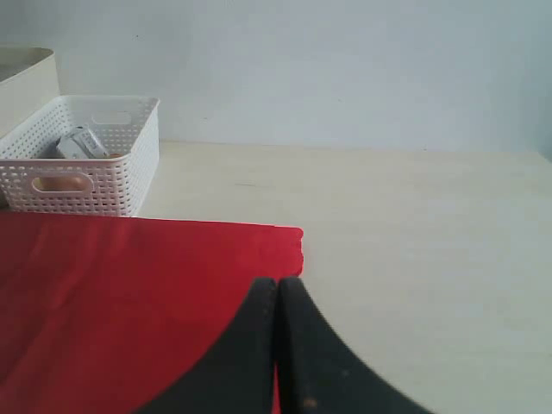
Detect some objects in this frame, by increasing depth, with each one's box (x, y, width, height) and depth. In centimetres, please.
- red cloth: [0, 213, 303, 201]; 35.7 cm
- beige bin: [0, 46, 60, 93]; 53.5 cm
- white plastic basket: [0, 96, 160, 120]; 63.2 cm

